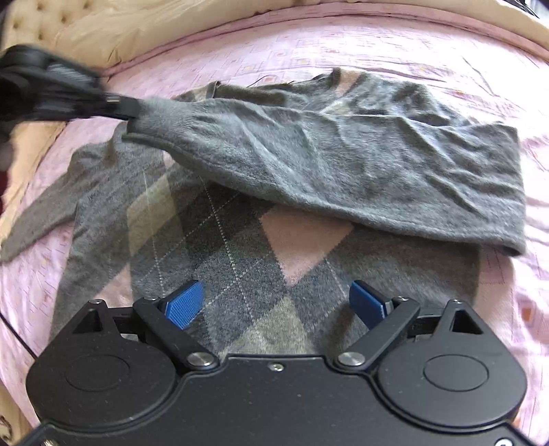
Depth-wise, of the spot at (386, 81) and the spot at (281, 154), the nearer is the spot at (281, 154).
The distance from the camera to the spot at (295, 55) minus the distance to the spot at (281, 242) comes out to 0.15 m.
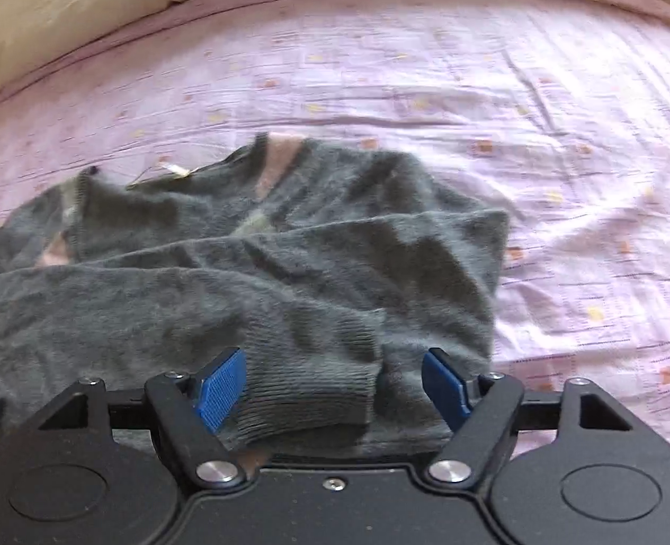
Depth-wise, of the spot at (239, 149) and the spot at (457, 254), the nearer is the spot at (457, 254).
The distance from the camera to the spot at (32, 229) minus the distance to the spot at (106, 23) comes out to -0.15 m.
